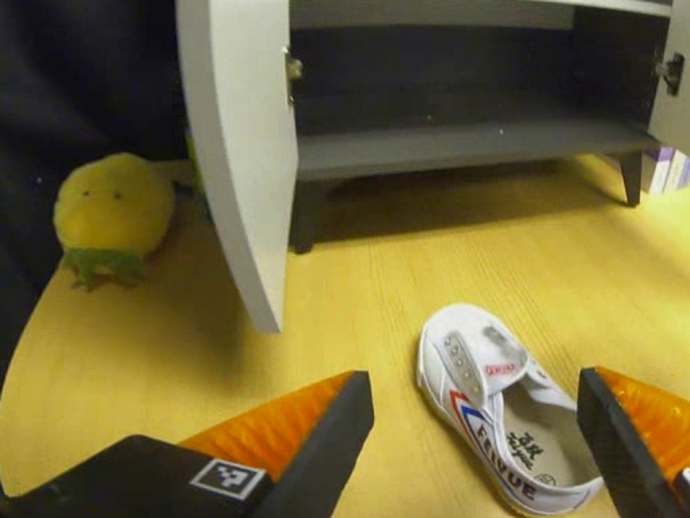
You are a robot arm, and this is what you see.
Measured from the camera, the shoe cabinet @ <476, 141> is 44.2 cm away.
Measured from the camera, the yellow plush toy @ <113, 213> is 46.8 cm away.
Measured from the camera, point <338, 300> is 44.0 cm away.
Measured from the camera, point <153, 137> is 76.7 cm away.
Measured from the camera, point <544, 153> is 42.1 cm away.
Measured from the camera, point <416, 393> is 34.0 cm away.
